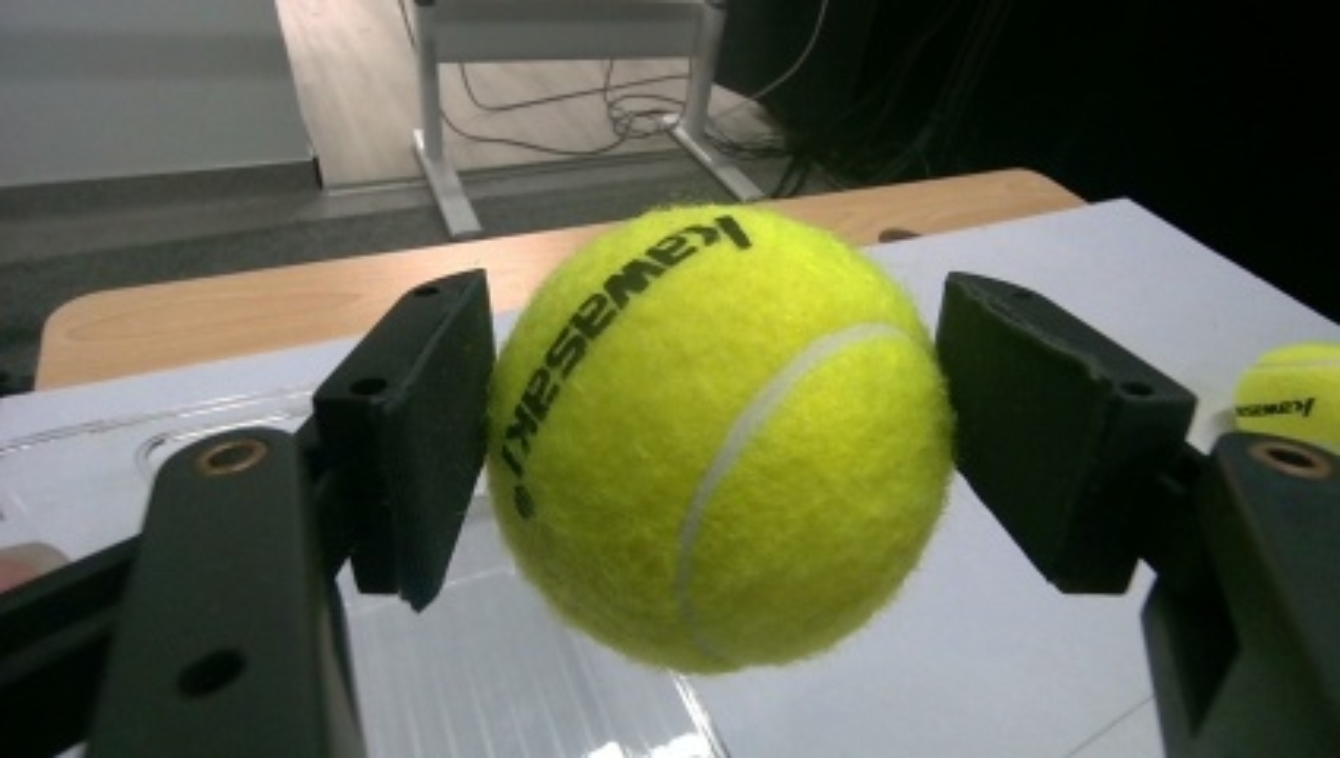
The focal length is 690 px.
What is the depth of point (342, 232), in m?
1.550
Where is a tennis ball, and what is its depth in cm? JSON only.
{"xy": [722, 465], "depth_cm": 6.5}
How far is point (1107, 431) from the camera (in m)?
0.072
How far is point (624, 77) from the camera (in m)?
2.498
